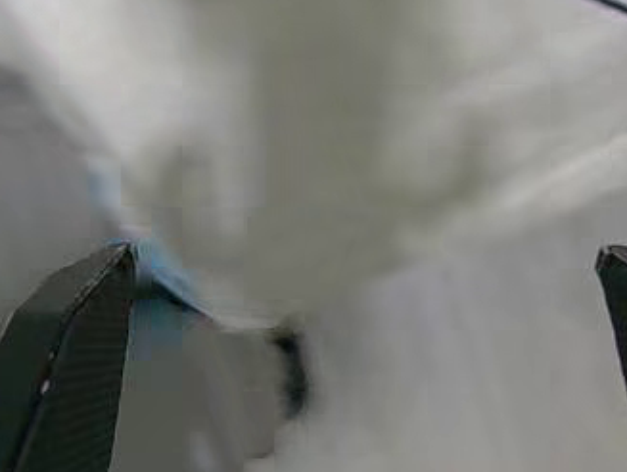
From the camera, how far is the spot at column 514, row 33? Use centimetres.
22.8

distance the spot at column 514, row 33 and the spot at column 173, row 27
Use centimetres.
10.1

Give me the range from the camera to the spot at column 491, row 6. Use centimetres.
21.9

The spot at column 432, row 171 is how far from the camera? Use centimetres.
25.3

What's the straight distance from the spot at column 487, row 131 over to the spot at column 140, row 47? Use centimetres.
11.2

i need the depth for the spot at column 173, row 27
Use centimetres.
20.7

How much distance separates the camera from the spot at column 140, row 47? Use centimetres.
21.2

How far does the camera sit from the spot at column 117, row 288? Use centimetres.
10.5

